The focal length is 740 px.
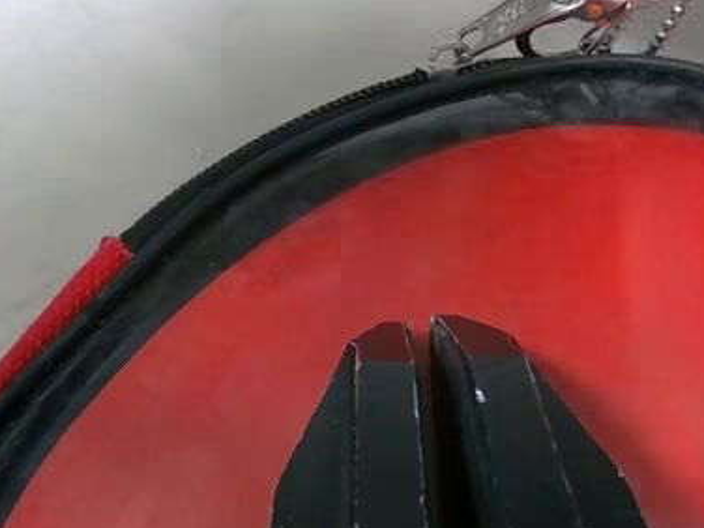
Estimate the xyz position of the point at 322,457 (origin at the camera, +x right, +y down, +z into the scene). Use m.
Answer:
(-0.003, 0.019, 0.072)

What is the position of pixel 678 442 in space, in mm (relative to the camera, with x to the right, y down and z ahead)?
(43, 23, 98)

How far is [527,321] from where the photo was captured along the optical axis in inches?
4.14

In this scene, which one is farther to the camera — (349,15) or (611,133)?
(349,15)

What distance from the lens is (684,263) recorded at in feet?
0.363

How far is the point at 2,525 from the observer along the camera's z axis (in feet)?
0.295

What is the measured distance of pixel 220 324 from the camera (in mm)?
103

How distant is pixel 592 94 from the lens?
125mm

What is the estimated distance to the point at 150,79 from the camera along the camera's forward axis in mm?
158

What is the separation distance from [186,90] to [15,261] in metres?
0.051

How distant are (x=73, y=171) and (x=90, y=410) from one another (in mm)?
64

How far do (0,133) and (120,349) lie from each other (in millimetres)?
73

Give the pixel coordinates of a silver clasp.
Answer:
[536,4]

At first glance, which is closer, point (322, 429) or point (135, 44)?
point (322, 429)

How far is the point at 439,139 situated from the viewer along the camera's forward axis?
0.394 feet

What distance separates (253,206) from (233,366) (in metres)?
0.026

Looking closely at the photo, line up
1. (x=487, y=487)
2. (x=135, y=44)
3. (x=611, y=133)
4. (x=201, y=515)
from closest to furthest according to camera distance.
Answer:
(x=487, y=487), (x=201, y=515), (x=611, y=133), (x=135, y=44)

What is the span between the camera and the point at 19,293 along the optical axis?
0.129 m
